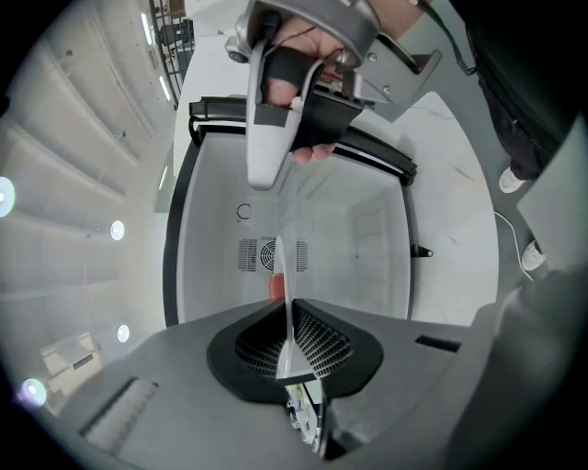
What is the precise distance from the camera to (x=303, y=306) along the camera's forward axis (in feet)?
0.298

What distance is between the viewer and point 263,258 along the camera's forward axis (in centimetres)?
35.6

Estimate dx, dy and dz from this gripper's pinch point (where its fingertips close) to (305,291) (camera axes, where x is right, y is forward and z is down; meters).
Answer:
(0.026, 0.262, 0.111)

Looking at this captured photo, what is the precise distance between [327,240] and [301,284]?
0.152 meters

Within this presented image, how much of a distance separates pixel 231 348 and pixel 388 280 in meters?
0.370

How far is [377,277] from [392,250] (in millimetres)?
86

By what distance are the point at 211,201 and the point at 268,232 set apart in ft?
0.582

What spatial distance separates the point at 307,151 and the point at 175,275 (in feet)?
0.648

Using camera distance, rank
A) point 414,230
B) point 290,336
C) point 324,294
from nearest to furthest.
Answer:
point 290,336, point 414,230, point 324,294

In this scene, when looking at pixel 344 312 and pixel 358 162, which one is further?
pixel 358 162

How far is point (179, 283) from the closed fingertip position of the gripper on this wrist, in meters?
0.147

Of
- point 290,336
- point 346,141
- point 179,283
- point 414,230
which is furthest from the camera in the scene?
point 414,230

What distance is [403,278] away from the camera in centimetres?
26.0

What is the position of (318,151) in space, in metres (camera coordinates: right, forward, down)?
(0.022, 0.111, -0.073)

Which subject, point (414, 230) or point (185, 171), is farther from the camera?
point (414, 230)

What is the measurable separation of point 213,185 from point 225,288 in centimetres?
24.5

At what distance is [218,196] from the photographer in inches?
9.93

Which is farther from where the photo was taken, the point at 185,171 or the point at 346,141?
the point at 346,141

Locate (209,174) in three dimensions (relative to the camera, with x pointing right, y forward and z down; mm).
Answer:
(-134, 191, -93)

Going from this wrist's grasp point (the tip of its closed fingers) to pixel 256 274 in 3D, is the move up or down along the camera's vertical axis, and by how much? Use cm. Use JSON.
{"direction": "down", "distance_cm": 5.3}

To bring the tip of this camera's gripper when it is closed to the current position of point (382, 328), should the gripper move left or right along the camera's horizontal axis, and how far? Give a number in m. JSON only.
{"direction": "right", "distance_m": 0.036}

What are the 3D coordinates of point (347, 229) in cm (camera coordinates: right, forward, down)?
(17.9, 44.1, -1.5)

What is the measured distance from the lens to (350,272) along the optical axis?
0.414 m

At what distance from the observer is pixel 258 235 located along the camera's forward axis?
0.364 metres

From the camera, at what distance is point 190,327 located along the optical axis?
0.052 metres

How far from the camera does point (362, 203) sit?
39.5 centimetres

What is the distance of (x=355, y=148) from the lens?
234 millimetres
